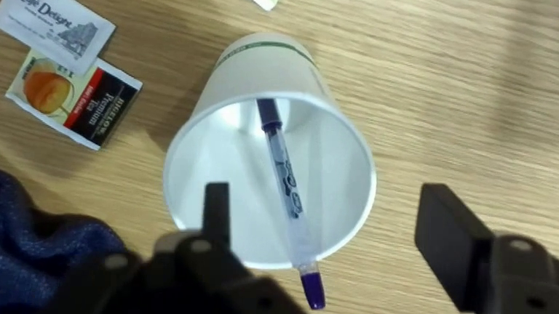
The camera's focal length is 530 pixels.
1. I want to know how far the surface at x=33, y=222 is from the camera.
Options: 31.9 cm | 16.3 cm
31.9 cm
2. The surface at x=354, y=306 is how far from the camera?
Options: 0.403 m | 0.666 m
0.403 m
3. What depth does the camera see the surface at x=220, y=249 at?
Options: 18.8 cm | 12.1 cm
12.1 cm
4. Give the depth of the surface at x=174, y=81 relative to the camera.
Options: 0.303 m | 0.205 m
0.303 m
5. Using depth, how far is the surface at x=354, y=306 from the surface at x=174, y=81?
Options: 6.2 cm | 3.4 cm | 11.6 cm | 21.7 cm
21.7 cm
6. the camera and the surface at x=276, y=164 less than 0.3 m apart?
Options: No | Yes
Yes
